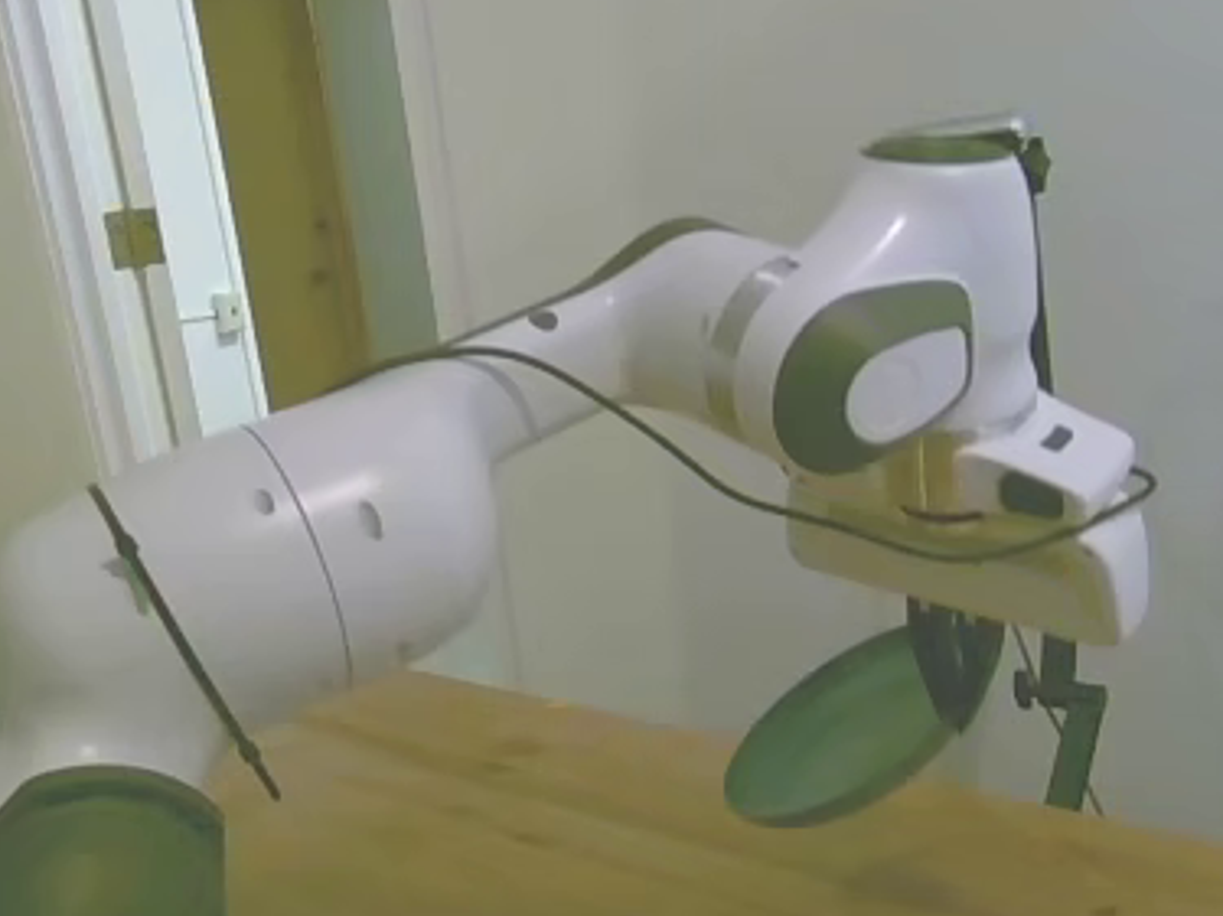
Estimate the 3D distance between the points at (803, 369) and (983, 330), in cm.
10.7
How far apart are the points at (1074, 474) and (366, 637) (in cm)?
35.3
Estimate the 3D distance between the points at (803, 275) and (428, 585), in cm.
22.3
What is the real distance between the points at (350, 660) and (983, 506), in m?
0.336
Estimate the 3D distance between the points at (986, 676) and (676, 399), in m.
0.268
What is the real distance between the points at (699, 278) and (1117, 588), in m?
0.251
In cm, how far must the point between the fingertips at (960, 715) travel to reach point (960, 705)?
2.1
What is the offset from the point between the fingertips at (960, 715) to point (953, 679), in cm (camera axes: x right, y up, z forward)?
-0.9, 2.3, -1.5
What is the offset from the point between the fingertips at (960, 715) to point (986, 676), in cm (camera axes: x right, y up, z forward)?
0.7, 2.6, -2.5
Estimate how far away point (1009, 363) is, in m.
0.606
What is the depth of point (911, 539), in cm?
69.2
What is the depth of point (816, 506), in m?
0.726
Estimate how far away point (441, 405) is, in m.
0.490
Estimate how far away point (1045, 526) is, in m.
0.620
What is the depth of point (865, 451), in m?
0.557
